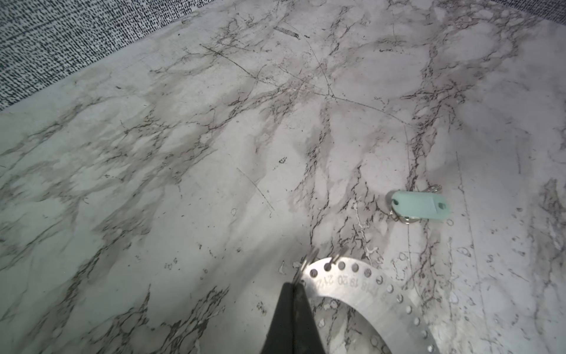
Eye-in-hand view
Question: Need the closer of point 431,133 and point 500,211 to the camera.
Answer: Point 500,211 is closer to the camera.

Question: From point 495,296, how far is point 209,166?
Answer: Close to 0.251 m.

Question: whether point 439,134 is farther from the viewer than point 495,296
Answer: Yes

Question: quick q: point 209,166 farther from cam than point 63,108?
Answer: No

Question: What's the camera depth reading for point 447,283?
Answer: Roughly 0.148 m from the viewpoint.

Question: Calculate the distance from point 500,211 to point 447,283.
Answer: Estimated: 0.085 m.

